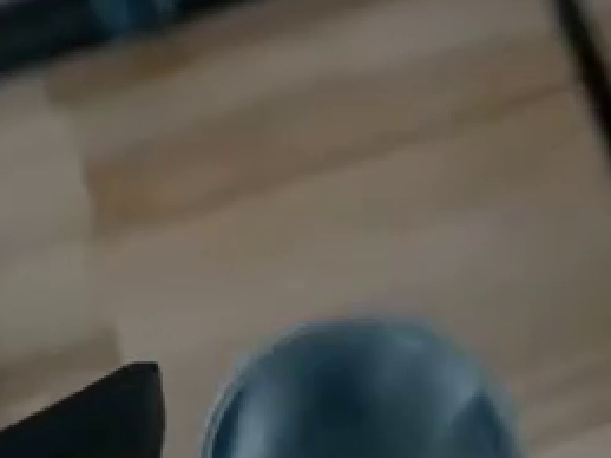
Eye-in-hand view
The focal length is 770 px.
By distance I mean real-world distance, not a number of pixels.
The segment joining pixel (x=112, y=48) and pixel (x=147, y=180) has a length of 0.049 m.
The distance of pixel (x=140, y=46) from pixel (x=347, y=76) is about 0.073 m.
The depth of pixel (x=8, y=329) is 0.259 m.
The range from the camera to pixel (x=147, y=180) is 0.267 m.
Judging by eye, pixel (x=347, y=76) is 0.272 m from the camera.
Pixel (x=112, y=48) lies at roughly 0.275 m from the camera.
